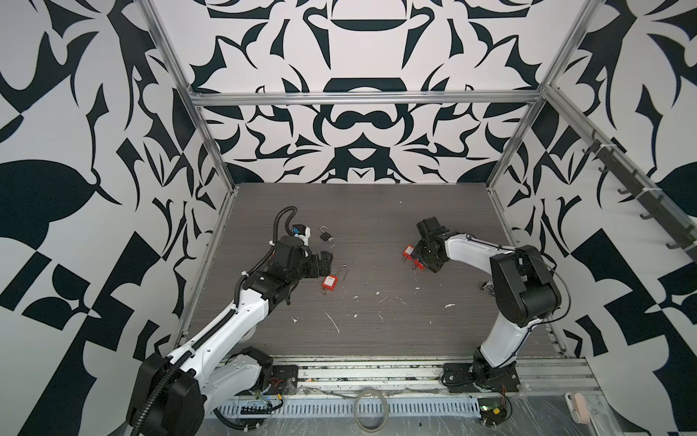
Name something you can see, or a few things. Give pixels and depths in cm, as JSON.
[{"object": "pink small device", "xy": [576, 403], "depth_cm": 68.9}, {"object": "small black padlock", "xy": [325, 235], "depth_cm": 106.6}, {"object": "green lit circuit board", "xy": [492, 410], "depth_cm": 71.8}]
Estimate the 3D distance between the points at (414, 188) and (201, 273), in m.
0.954
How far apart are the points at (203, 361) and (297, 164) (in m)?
0.888
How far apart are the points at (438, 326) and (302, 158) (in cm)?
82.7
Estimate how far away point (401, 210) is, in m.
1.174
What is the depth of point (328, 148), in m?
1.153
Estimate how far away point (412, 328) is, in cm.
85.2
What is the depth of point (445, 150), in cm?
116.7
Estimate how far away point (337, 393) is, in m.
0.743
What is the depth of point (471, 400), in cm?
72.8
